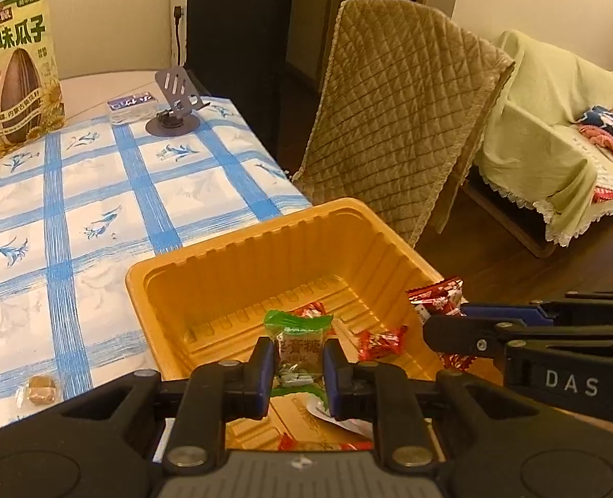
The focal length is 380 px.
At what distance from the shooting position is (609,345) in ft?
0.312

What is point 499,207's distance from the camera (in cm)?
179.7

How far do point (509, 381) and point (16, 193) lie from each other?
55.7cm

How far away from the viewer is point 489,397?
8.0 centimetres

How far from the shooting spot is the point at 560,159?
136.8 cm

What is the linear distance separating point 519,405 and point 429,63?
74.4 centimetres

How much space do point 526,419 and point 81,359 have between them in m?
0.309

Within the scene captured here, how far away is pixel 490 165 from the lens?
1704mm

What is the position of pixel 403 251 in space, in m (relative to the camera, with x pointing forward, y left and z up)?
(0.311, -0.080, -0.002)

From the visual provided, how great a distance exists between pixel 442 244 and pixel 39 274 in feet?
5.151

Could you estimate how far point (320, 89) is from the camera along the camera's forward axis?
108.87 inches

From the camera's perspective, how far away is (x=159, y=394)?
9.0 cm

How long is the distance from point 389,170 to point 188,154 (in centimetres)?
47.9

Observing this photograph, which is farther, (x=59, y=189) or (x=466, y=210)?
(x=466, y=210)

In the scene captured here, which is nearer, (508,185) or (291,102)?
(508,185)

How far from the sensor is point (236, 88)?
1017mm

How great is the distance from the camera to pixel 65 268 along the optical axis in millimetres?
330

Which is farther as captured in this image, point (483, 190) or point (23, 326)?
point (483, 190)

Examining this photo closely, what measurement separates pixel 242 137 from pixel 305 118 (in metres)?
1.892

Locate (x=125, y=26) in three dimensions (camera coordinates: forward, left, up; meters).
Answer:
(0.984, 0.576, 0.719)

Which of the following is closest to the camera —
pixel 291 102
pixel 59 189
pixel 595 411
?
pixel 595 411

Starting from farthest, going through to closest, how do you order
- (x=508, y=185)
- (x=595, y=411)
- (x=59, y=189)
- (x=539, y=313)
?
(x=508, y=185) → (x=59, y=189) → (x=539, y=313) → (x=595, y=411)

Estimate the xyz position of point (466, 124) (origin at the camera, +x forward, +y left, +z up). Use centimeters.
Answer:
(65.5, -30.2, 23.5)
